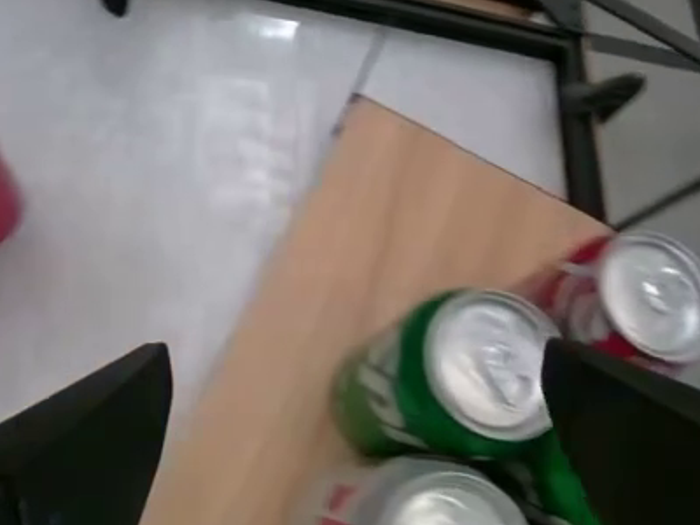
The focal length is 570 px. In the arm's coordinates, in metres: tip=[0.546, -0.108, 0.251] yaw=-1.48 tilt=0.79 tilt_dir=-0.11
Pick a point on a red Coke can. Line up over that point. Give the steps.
Red Coke can: at (629, 296)
Spot straight below the gripper: (240, 469)
Gap right in the picture: about 0.138 m
Gap up in the picture: about 0.057 m
Picture right, in the arm's axes = (cos(yaw), sin(yaw)) = (cos(-1.48), sin(-1.48)) = (0.091, -0.996)
Picture up, in the arm's axes = (-sin(yaw), cos(yaw)) = (0.996, 0.091)
Move = gap right * picture right + gap up * picture up = 0.138 * (0.091, -0.996) + 0.057 * (0.996, 0.091) = (0.069, -0.132) m
New position = tip + move = (0.546, -0.108) + (0.069, -0.132) = (0.615, -0.240) m
Distance to move = sqrt(0.069^2 + (-0.132)^2) = 0.149 m
Lined up already (within 0.02 m)? 0.149 >= 0.02, so no
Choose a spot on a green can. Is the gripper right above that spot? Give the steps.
Green can: at (438, 385)
Spot straight below the gripper: (240, 469)
Gap right in the picture: about 0.056 m
Gap up in the picture: about 0.019 m
Picture right, in the arm's axes = (cos(yaw), sin(yaw)) = (cos(-1.48), sin(-1.48)) = (0.091, -0.996)
Picture up, in the arm's axes = (-sin(yaw), cos(yaw)) = (0.996, 0.091)
Move = gap right * picture right + gap up * picture up = 0.056 * (0.091, -0.996) + 0.019 * (0.996, 0.091) = (0.024, -0.054) m
New position = tip + move = (0.546, -0.108) + (0.024, -0.054) = (0.570, -0.162) m
Distance to move = sqrt(0.024^2 + (-0.054)^2) = 0.059 m
Lined up (within 0.02 m)? 0.059 >= 0.02, so no
